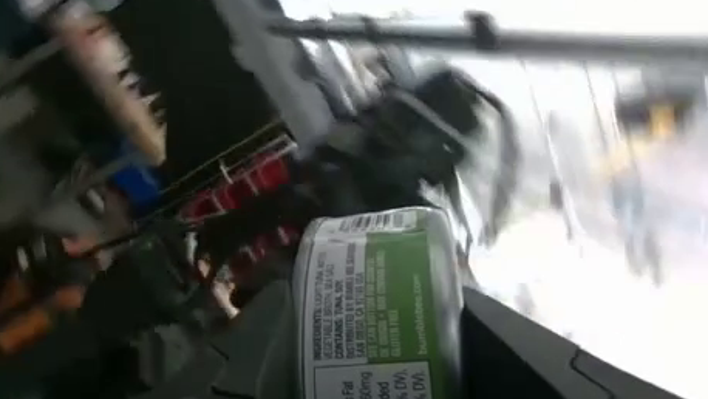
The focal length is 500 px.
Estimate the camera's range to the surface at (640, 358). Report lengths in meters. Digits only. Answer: 2.53
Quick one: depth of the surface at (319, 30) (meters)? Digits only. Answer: 3.71
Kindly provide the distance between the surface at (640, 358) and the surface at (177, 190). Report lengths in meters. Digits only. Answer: 3.26
